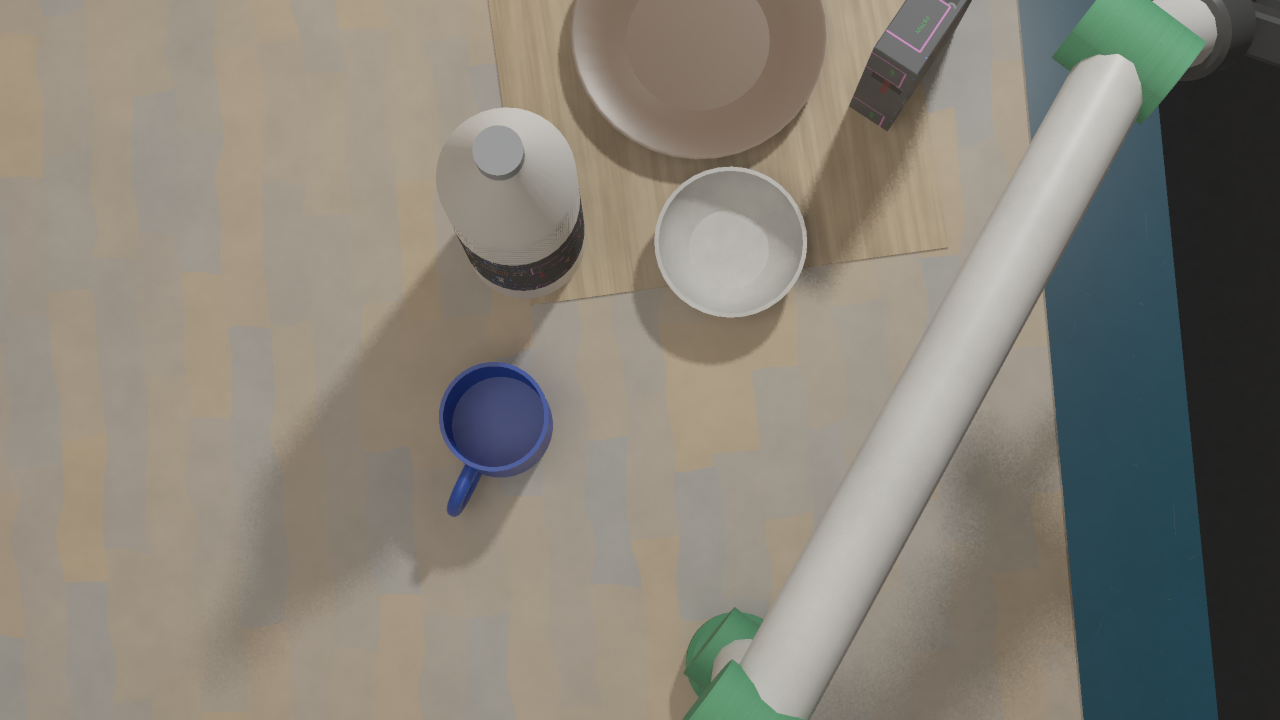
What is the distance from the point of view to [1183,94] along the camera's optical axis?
7.113 ft

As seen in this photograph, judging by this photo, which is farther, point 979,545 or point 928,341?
point 979,545

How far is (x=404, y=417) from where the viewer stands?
1546 mm

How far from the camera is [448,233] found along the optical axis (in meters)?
1.56

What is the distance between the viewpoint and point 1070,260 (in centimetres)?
225.0

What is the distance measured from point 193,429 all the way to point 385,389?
14.2 centimetres

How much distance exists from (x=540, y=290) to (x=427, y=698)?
30.3cm

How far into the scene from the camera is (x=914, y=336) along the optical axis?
5.094 feet

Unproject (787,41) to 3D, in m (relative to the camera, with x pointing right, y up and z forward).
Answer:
(0.109, 0.234, 1.566)

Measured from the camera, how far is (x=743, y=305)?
5.038 feet

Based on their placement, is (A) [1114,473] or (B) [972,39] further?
(A) [1114,473]

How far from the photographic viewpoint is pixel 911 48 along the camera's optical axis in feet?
4.60

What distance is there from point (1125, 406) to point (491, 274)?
38.86 inches

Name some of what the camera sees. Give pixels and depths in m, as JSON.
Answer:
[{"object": "bowl", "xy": [730, 242], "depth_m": 1.555}, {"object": "mug", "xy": [493, 425], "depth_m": 1.541}]

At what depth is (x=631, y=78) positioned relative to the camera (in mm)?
1566

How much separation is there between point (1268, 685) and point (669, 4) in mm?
919

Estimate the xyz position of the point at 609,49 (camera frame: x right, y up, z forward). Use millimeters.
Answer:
(-22, 228, 1565)

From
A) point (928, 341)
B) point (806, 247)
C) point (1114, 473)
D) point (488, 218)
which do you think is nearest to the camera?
point (928, 341)
